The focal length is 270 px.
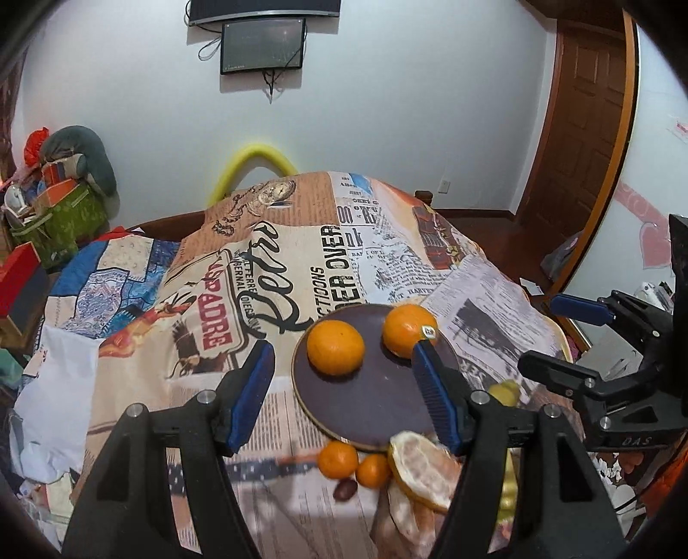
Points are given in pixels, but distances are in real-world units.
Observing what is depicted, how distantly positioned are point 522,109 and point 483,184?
2.490ft

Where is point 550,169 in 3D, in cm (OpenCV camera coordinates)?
(164.6, -86.2, 150.5)

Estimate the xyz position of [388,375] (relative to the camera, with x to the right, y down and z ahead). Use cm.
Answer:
(5.1, 11.4, 29.0)

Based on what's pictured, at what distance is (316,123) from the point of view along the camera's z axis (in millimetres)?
1240

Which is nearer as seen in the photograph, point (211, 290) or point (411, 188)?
point (211, 290)

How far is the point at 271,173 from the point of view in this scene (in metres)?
1.347

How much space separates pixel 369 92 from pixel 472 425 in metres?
1.542

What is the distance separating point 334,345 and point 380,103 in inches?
56.96

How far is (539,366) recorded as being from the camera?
0.113m

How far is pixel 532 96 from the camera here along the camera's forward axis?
1326 mm

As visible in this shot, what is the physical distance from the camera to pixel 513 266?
1549 millimetres

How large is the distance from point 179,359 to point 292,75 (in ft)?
4.422

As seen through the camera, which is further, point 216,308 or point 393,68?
point 393,68

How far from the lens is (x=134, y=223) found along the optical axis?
1229 mm

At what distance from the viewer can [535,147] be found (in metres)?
1.577

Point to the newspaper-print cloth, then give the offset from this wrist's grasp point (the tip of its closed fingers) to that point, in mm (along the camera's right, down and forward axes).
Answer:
(266,267), offset (-131, -52, 302)

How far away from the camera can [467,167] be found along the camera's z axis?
5.499 feet

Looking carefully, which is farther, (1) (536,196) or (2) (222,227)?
(1) (536,196)
